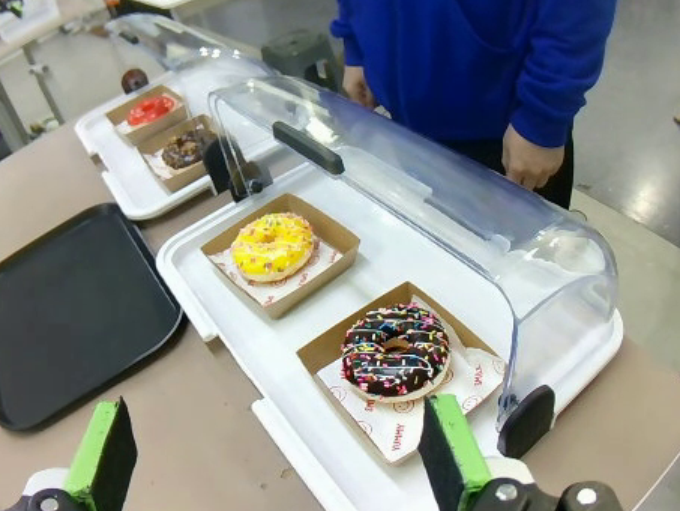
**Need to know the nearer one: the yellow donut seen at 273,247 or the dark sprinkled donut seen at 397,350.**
The dark sprinkled donut.

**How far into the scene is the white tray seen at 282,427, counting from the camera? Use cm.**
Approx. 43.4 centimeters.

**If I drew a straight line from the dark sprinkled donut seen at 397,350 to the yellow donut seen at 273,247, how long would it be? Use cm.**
Approx. 19.7 centimeters.

